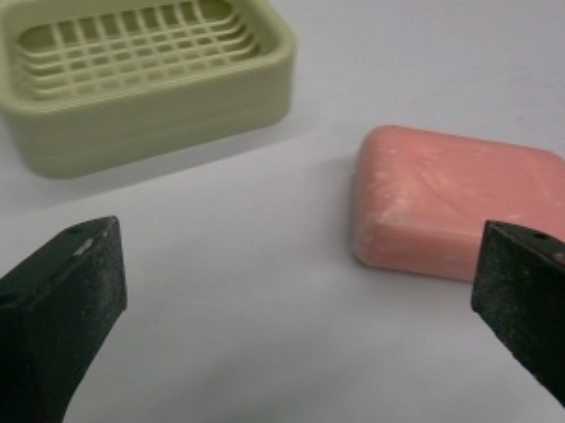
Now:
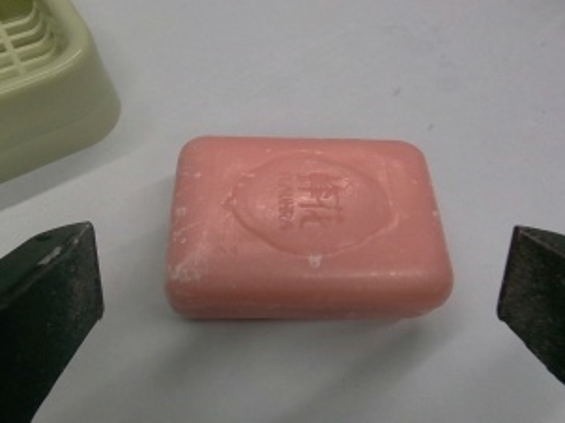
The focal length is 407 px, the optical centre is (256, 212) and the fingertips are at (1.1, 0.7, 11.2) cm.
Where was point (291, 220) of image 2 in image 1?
[469, 194]
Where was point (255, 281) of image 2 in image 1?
[443, 233]
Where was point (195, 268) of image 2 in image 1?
[399, 216]
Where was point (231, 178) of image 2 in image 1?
[419, 157]
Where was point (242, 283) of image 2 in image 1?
[433, 233]
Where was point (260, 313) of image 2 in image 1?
[431, 266]
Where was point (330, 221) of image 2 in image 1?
[499, 199]
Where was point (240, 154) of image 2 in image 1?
[423, 141]
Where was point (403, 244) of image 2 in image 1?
[559, 224]
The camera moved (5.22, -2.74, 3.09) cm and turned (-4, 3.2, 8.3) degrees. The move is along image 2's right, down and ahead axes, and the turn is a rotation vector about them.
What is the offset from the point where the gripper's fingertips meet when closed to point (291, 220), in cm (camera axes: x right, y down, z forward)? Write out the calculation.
Same point in image 1: (469, 194)
Lens distortion: small
With the camera's turn undone = (469, 194) rotated by (4, -3.2, -8.3) degrees = (436, 138)
Disparity in x = 436 − 291 = 145 px
Pixels from centre = 436 − 256 = 180 px
Depth = (focal length × move right − pixels from centre × move ahead) / disparity = (407 × 5.22 − 180 × 3.09) / 145 = (2124.54 − 556.2) / 145 = 1568.34 / 145 = 10.8 cm
Right of the camera = (x − centre x) × depth / focal length = (291 − 256) × 10.8 / 407 = 0.9 cm
Down from the camera = (y − centre y) × depth / focal length = (220 − 212) × 10.8 / 407 = 0.2 cm
From the fingertips = (right, down, depth) − fingertips = (0.9, 0.2, 10.8) − (1.1, 0.7, 11.2) = (-0.2, -0.5, -0.4) cm
Between the fingers? yes
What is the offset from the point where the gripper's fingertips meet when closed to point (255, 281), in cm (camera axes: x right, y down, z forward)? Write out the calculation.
Same point in image 1: (443, 233)
Lens distortion: small
With the camera's turn undone = (443, 233) rotated by (4, -3.2, -8.3) degrees = (415, 180)
Disparity in x = 415 − 255 = 160 px
Pixels from centre = 415 − 256 = 159 px
Depth = (focal length × move right − pixels from centre × move ahead) / disparity = (407 × 5.22 − 159 × 3.09) / 160 = (2124.54 − 491.31) / 160 = 1633.23 / 160 = 10.2 cm
Right of the camera = (x − centre x) × depth / focal length = (255 − 256) × 10.2 / 407 = 0.0 cm
Down from the camera = (y − centre y) × depth / focal length = (281 − 212) × 10.2 / 407 = 1.7 cm
From the fingertips = (right, down, depth) − fingertips = (0.0, 1.7, 10.2) − (1.1, 0.7, 11.2) = (-1.1, 1.0, -1.0) cm
Between the fingers? yes
